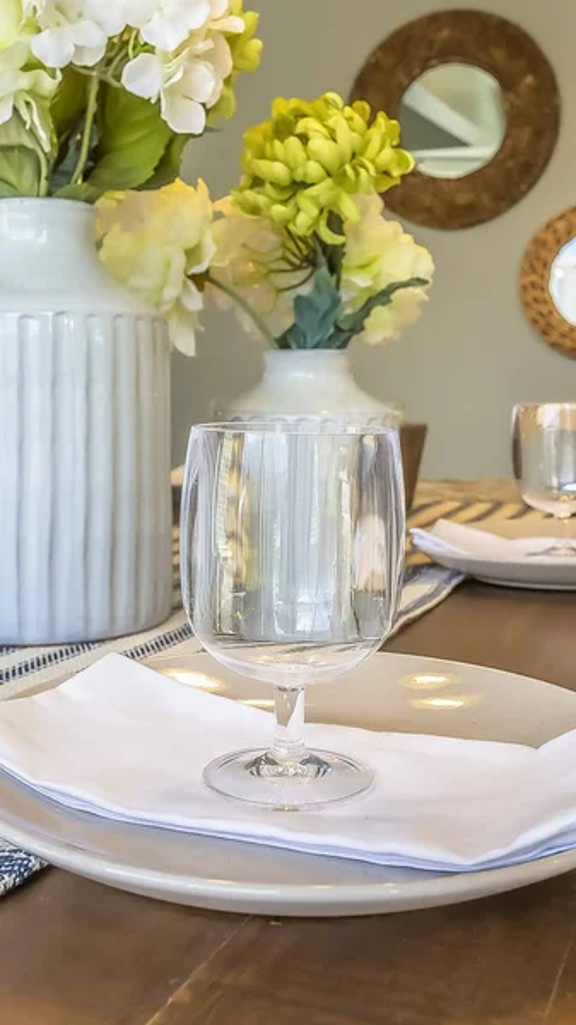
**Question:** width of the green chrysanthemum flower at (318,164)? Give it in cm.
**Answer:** 10.9 cm

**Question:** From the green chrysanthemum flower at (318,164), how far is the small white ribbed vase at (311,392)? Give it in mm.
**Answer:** 169 mm

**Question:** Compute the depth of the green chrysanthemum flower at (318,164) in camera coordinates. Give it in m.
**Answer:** 1.263 m

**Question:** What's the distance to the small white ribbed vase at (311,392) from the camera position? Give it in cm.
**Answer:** 131.8 cm

